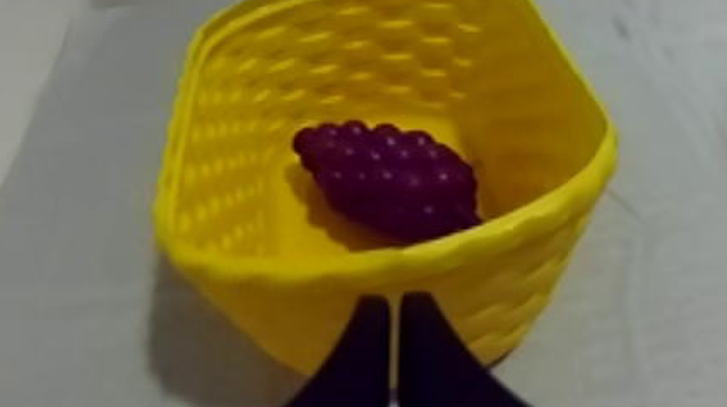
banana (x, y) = Not in this picture.
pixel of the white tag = Not in frame.
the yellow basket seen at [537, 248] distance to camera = 23.8 cm.
